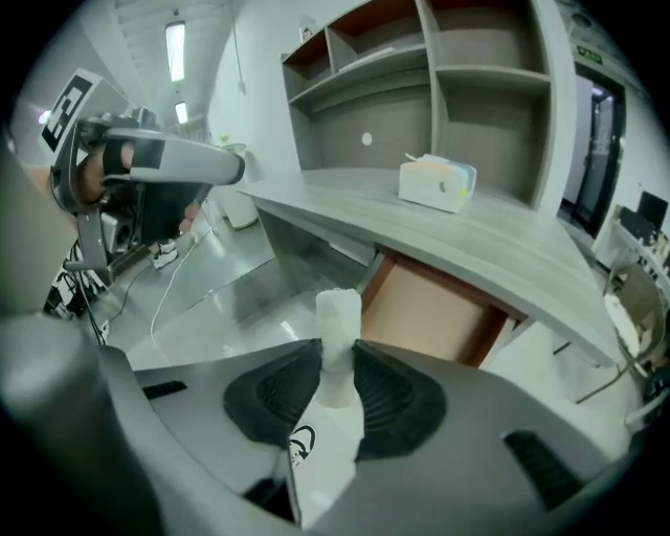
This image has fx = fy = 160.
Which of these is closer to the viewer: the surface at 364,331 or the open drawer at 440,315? the open drawer at 440,315
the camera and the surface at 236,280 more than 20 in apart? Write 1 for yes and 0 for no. 1
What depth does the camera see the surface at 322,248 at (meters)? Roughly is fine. around 0.88 m
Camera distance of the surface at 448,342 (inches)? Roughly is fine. around 7 in
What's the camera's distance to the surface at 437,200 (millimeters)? around 171 mm
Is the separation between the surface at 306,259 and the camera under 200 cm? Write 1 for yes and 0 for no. 1
